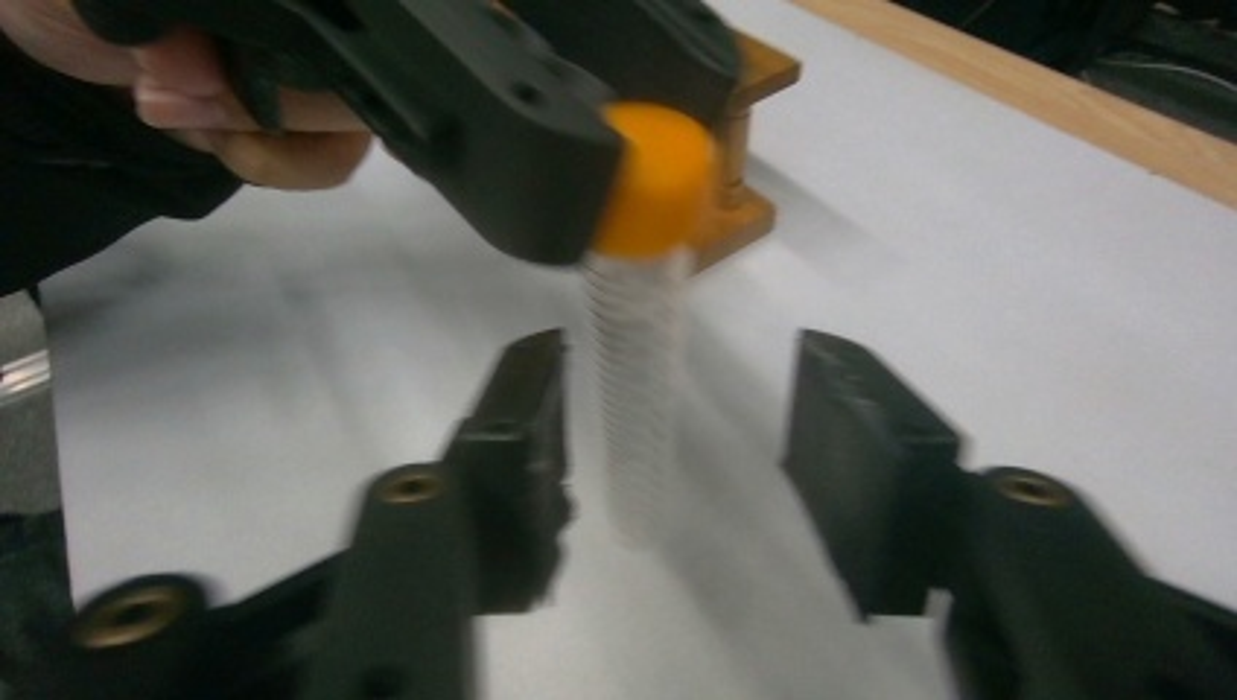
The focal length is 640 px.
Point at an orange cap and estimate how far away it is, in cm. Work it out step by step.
Pixel: (657, 179)
Opposite edges: (652, 257), (665, 109)
Size in pixels = sqrt((665 - 652)^2 + (257 - 109)^2) = 149 px
Physical size ≈ 2.0 cm
Distance = focal length * physical size / size in pixels = 640 * 2.0 / 149 = 8.6 cm
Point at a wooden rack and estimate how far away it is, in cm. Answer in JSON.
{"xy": [739, 144], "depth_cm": 27.5}
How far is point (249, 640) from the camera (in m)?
0.06
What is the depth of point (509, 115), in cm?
6.8
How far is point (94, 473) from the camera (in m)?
0.24
